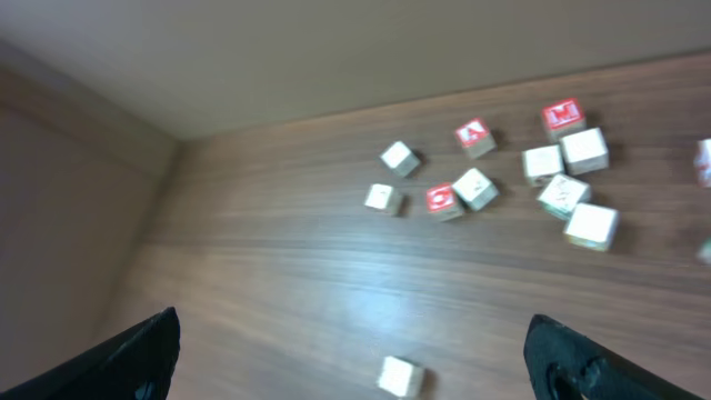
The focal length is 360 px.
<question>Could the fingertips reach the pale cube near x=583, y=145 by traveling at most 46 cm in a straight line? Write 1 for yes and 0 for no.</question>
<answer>1</answer>
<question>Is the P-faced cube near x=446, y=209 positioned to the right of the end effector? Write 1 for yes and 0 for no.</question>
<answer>1</answer>
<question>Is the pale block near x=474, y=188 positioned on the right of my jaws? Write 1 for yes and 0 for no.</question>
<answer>1</answer>
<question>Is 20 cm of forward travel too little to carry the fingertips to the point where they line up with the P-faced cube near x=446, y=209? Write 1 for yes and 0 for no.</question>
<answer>1</answer>
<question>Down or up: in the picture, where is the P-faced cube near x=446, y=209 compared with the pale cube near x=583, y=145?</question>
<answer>down</answer>
